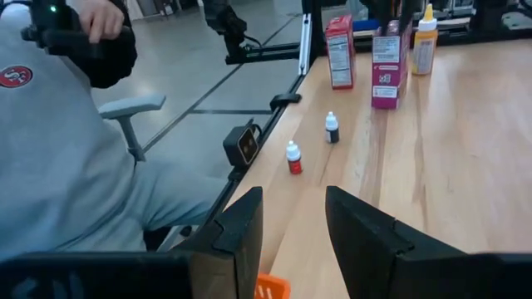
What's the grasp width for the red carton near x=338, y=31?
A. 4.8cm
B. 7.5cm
A.

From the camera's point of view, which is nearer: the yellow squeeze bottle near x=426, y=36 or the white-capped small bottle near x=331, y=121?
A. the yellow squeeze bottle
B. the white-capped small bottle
B.

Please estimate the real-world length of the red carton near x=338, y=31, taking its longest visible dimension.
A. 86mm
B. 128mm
B.

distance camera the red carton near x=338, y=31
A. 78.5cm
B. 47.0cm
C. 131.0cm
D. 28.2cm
B.

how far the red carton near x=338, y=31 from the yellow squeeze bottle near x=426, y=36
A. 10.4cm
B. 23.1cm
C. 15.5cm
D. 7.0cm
C.

